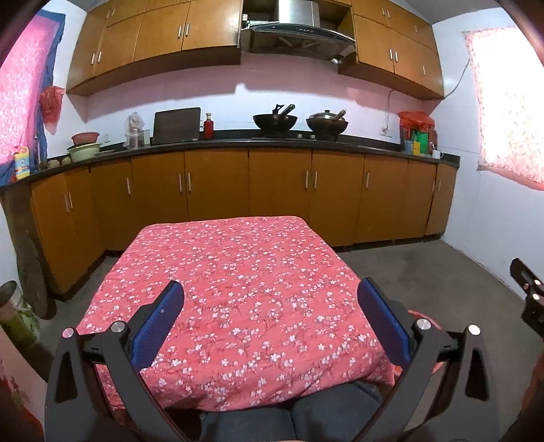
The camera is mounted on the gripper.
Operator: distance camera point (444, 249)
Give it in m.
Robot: 1.475 meters.
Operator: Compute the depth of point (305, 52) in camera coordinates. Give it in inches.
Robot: Around 53.5 inches.
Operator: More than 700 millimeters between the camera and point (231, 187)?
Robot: Yes.
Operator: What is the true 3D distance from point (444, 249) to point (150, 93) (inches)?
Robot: I'd say 121.3 inches.
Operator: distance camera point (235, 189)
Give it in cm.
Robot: Roughly 123.4 centimeters.
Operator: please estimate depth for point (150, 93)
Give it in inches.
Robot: It's roughly 54.8 inches from the lens.
